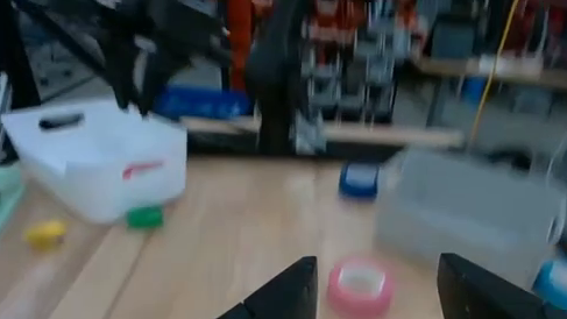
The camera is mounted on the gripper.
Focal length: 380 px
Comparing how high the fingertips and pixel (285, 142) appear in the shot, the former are lower.
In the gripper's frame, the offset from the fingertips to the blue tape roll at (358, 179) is 0.5 inches to the right, 3.9 inches down and 16.4 inches forward.
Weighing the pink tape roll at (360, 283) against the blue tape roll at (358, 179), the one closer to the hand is the pink tape roll.
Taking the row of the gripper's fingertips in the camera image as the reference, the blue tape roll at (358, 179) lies above it.
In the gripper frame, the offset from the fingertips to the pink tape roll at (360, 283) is 0.3 inches to the right, 5.7 inches down and 8.7 inches forward.
